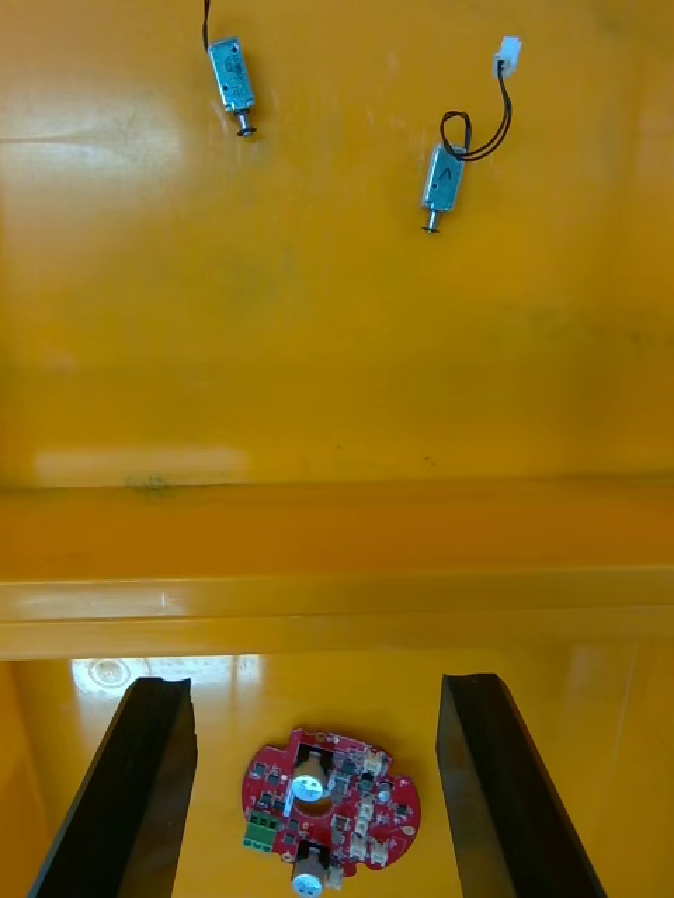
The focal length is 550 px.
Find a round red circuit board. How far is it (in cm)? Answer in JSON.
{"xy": [329, 815], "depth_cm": 28.0}
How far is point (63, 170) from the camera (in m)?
0.195
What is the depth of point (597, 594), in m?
0.178
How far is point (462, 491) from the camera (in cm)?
22.8
